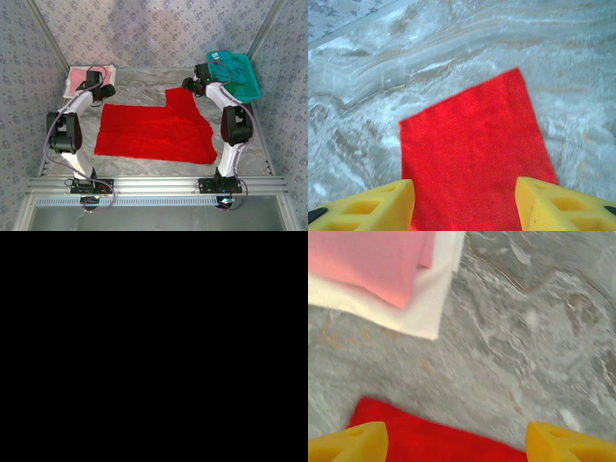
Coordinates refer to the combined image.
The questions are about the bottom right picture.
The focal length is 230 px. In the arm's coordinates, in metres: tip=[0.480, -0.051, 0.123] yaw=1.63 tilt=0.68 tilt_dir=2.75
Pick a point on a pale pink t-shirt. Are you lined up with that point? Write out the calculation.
Pale pink t-shirt: at (343, 240)
Spot straight below the gripper: (415, 409)
Offset right in the picture ≈ -0.055 m
Offset up in the picture ≈ 0.112 m
Picture right, in the arm's axes = (cos(yaw), sin(yaw)) = (cos(1.63), sin(1.63)) = (-0.059, 0.998)
Picture up, in the arm's axes = (-sin(yaw), cos(yaw)) = (-0.998, -0.059)
Move = offset right * picture right + offset up * picture up = -0.055 * (-0.059, 0.998) + 0.112 * (-0.998, -0.059) = (-0.109, -0.061) m
Target = tip + move = (0.480, -0.051) + (-0.109, -0.061) = (0.371, -0.112) m
Distance to move = sqrt((-0.109)^2 + (-0.061)^2) = 0.125 m
Lined up (within 0.02 m)? 0.125 >= 0.02, so no
